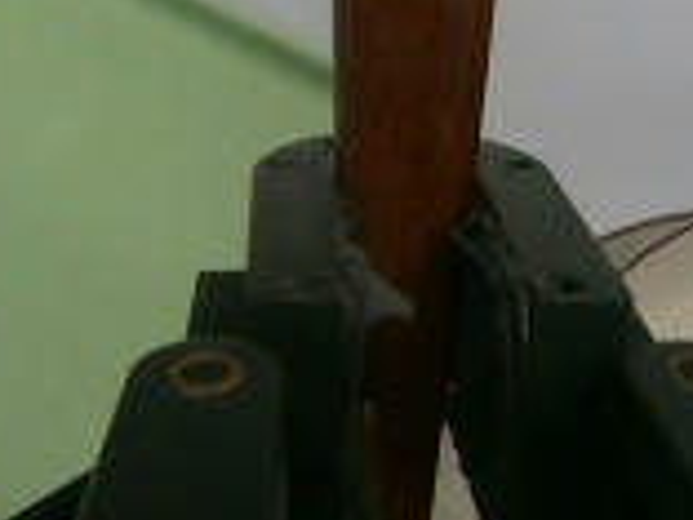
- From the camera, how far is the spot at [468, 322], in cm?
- 8.9 centimeters
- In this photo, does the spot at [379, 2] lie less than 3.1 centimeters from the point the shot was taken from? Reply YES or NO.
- NO
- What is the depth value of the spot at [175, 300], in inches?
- 10.1 inches
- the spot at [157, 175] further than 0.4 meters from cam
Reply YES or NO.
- NO
